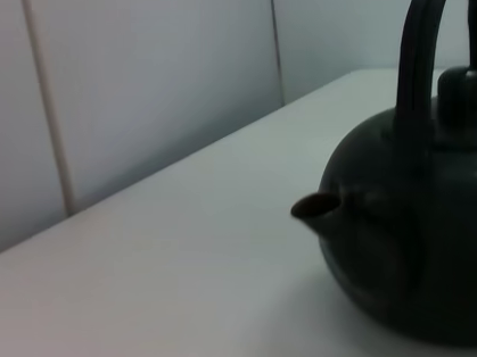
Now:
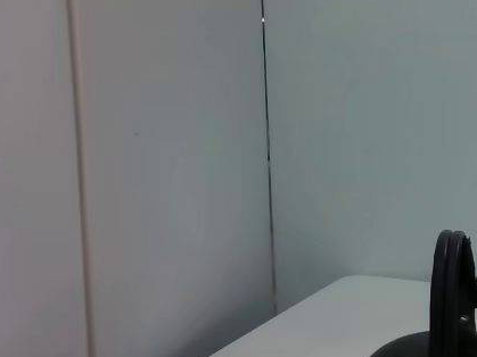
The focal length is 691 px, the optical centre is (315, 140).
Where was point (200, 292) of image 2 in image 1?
[190, 86]
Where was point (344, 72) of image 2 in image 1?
out of view
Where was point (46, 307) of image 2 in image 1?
out of view
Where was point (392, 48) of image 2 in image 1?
out of view
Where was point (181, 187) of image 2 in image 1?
out of view
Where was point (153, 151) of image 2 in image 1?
out of view
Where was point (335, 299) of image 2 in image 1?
[343, 92]
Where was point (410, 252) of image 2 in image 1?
hidden
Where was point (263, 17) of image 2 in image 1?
out of view
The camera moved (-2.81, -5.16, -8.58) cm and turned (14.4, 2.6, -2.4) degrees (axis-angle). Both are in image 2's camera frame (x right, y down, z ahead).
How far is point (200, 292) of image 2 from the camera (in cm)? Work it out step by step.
Same point in image 1: (190, 86)
Lens distortion: small
Without the rotation = (190, 86) rotated by (-14.4, -2.6, 2.4) degrees = (154, 255)
Parallax in x = 154 - 200 = -46 px
Pixels from centre = 154 - 315 = -161 px
Depth = (focal length × move right - pixels from centre × move ahead) / parallax = (691 × (-2.81) - (-161) × (-8.58)) / (-46) = (-1941.71 - 1381.38) / (-46) = -3323.09 / (-46) = 72.2 cm
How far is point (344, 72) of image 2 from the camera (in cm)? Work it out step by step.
Same point in image 1: out of view, so can't triangulate
Depth ≈ 85.0 cm
